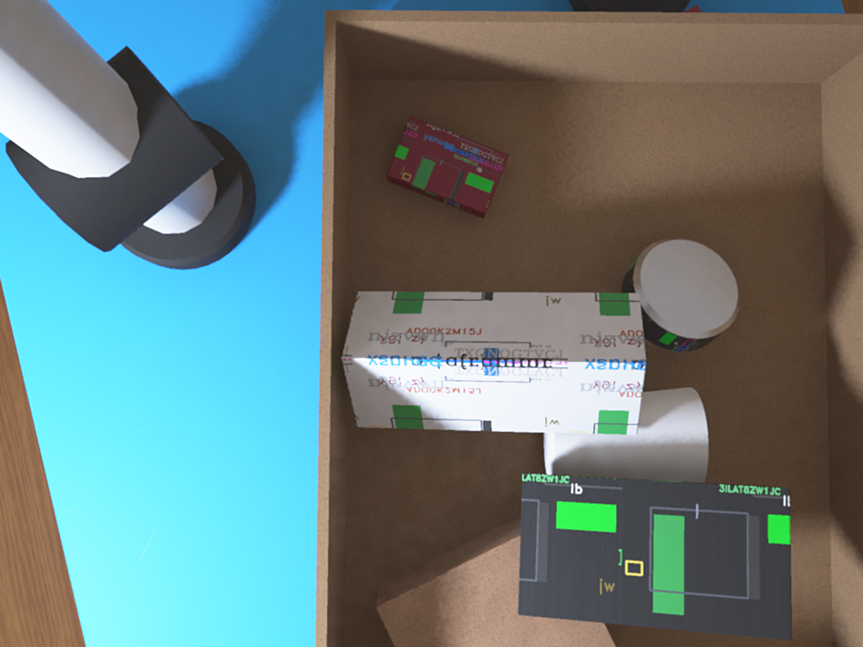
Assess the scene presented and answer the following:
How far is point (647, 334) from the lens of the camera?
2.125 feet

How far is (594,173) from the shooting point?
2.285ft

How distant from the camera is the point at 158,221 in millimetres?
615

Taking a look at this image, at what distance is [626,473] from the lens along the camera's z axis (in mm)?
614

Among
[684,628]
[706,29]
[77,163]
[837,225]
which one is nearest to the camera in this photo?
[77,163]

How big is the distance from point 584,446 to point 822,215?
28.5 centimetres

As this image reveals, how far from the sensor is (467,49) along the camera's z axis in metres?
0.633

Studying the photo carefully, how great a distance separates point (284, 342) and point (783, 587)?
0.403m

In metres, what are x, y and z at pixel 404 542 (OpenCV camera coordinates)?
(-0.021, 0.173, 0.678)

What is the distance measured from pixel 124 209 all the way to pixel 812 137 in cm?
53.5

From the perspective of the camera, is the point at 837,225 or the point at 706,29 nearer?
the point at 706,29

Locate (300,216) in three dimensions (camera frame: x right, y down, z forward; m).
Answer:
(-0.107, -0.087, 0.697)

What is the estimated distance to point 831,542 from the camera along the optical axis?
26.66 inches

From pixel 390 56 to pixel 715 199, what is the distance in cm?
28.5

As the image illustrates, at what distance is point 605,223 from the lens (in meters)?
0.694

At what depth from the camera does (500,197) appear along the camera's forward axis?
695 mm
